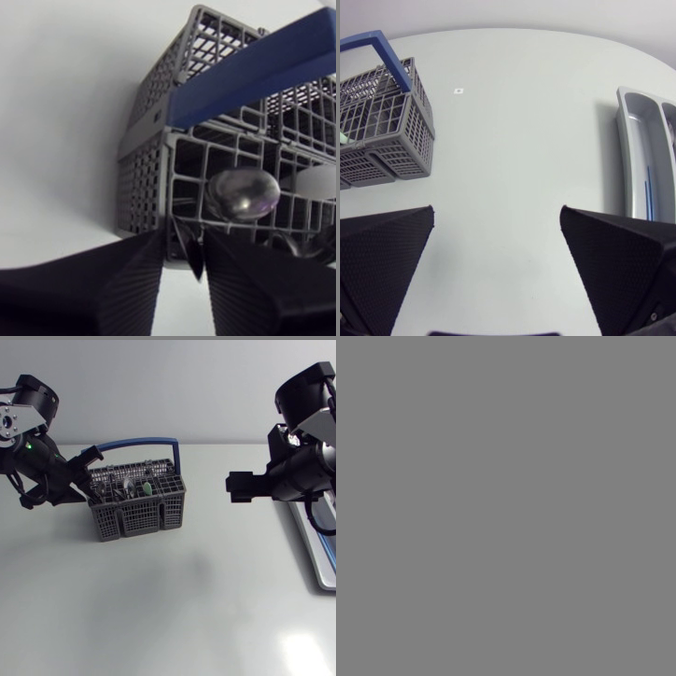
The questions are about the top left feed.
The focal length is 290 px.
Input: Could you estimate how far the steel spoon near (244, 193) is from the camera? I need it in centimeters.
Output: I'd estimate 12.2 centimeters.
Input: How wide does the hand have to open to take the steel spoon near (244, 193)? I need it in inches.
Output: Looks like 1.3 inches.
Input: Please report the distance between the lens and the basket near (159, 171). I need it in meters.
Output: 0.129 meters, roughly.
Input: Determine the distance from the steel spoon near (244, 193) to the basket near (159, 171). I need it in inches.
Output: Estimated: 1.5 inches.
